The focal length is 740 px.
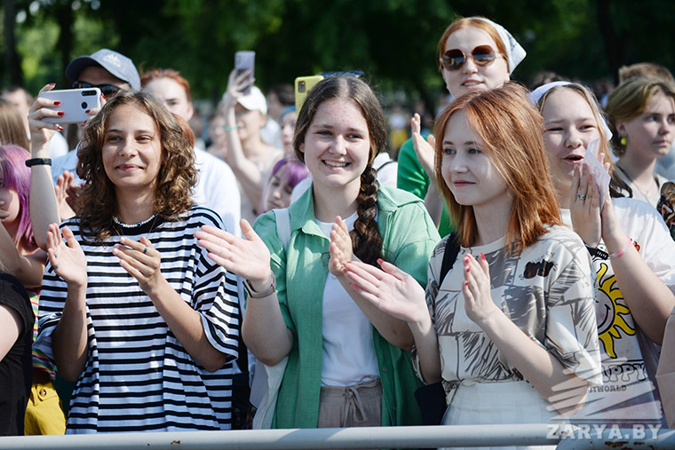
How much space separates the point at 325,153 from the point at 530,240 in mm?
930

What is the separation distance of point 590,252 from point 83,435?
1930 mm

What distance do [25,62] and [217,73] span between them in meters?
27.8

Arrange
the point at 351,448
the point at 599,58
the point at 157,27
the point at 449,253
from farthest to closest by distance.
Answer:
1. the point at 599,58
2. the point at 157,27
3. the point at 449,253
4. the point at 351,448

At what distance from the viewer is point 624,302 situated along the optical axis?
2.87 meters

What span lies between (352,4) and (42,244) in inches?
480

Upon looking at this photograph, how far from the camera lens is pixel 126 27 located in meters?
17.3

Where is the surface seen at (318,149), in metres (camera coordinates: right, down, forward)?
(-0.08, -0.31, 3.04)

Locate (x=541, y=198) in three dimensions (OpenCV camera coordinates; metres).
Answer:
(0.72, -0.09, 2.63)

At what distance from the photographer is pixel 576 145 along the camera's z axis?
312cm

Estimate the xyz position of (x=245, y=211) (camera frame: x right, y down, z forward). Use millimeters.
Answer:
(-773, -112, 6262)

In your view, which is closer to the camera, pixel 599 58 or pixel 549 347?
pixel 549 347

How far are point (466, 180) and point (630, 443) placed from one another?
1022 millimetres

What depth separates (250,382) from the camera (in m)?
3.26

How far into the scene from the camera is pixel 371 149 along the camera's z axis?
3.17 m

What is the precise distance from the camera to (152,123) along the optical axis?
10.5 feet

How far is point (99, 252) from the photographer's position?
3025mm

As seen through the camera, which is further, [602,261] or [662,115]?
[662,115]

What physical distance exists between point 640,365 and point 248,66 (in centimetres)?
346

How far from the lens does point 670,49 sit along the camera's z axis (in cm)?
1722

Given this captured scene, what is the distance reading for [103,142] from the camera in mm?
3188

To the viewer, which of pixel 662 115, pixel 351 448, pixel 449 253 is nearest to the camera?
pixel 351 448
